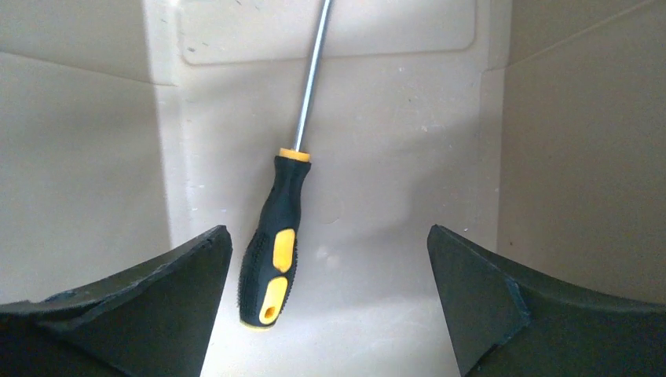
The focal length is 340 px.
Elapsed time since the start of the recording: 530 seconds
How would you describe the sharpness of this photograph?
The image is somewhat soft, with limited fine detail.
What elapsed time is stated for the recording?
530 seconds
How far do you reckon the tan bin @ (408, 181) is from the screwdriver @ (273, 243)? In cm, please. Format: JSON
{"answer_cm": 8.3}
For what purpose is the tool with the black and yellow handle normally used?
Turning screws
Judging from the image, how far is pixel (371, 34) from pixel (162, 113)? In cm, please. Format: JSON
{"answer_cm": 12.6}
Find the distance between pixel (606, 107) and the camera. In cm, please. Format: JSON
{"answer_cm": 10.2}
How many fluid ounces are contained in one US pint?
16 fluid ounces
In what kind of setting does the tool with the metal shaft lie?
Inside a pale, high-sided container
